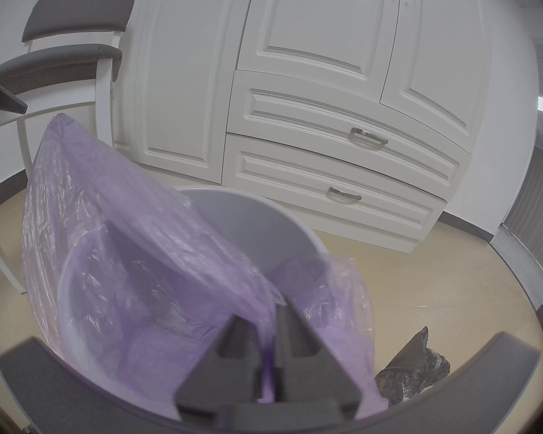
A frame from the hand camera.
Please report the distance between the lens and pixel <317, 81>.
roughly 0.350m

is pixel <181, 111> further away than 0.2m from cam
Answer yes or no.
yes

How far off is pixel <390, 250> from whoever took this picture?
roughly 0.591m

